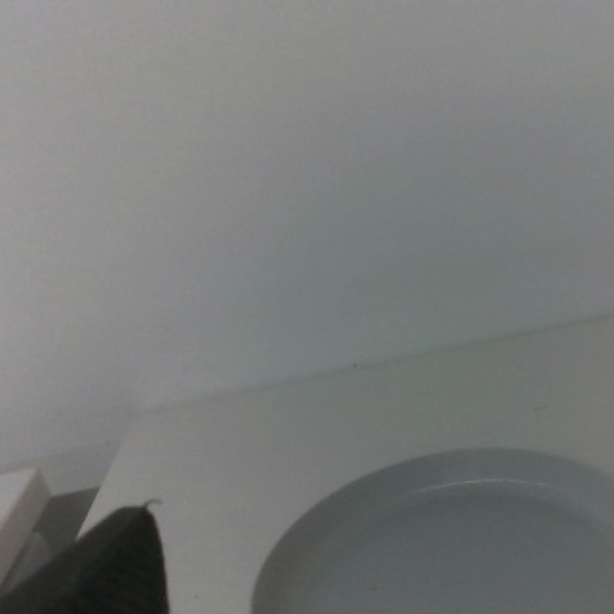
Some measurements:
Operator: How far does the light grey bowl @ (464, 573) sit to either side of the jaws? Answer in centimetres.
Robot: Right by 2.8 centimetres
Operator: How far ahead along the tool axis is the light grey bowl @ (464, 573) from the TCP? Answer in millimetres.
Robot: 246 millimetres
